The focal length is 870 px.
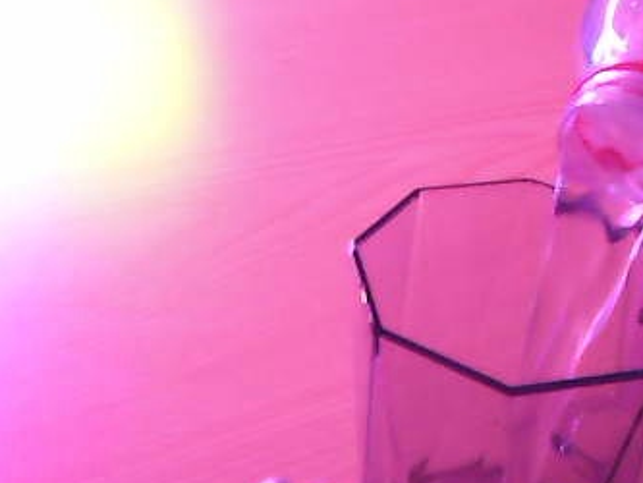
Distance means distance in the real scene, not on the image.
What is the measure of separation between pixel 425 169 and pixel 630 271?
0.223 m

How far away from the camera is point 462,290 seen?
252 millimetres

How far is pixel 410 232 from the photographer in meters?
0.231

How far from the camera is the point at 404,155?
0.453m

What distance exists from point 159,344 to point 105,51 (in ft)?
0.947

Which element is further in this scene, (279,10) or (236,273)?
(279,10)

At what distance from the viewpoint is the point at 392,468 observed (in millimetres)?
209

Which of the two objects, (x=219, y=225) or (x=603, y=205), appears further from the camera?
(x=219, y=225)

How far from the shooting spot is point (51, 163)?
0.451m

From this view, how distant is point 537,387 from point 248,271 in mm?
216

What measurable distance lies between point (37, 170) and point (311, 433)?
8.72 inches

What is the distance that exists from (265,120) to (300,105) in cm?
2.7

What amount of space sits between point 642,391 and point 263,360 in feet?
0.581

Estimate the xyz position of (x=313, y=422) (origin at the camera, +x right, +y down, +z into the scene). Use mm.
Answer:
(-2, 61, 306)

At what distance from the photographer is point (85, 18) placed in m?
0.614

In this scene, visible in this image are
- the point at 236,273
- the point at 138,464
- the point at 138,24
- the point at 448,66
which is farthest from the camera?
the point at 138,24

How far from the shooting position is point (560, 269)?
0.771 feet

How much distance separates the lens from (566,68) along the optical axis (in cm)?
54.2

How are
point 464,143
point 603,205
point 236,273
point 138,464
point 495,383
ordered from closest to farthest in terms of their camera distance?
1. point 495,383
2. point 603,205
3. point 138,464
4. point 236,273
5. point 464,143

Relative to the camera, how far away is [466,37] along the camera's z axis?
0.585 m

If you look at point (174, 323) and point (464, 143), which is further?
point (464, 143)

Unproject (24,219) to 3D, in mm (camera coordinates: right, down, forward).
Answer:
(-134, -11, 410)

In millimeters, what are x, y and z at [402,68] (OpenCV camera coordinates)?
(51, -109, 543)
